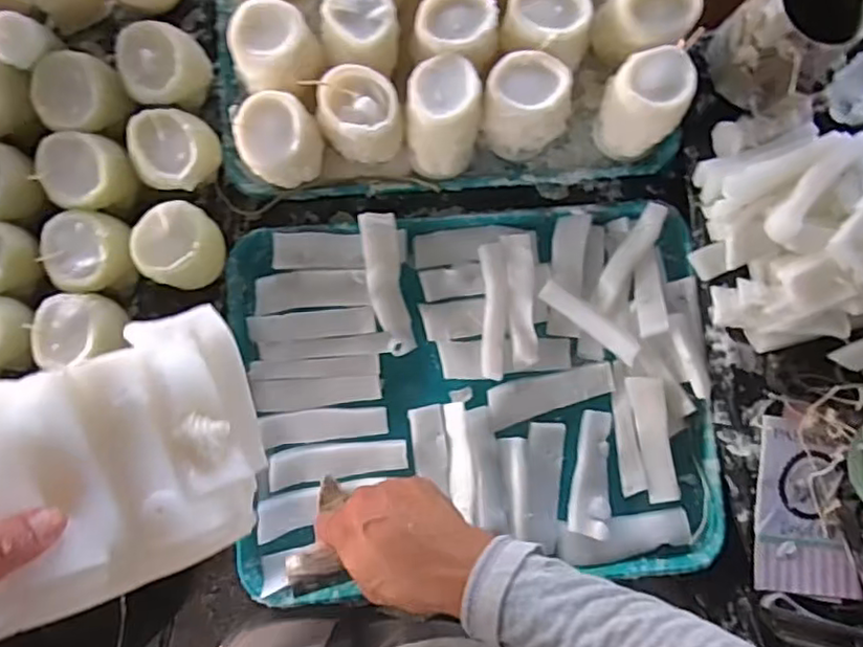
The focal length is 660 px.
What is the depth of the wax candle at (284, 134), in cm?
58.4
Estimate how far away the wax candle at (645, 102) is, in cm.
59.5
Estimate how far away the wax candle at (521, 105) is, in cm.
59.9
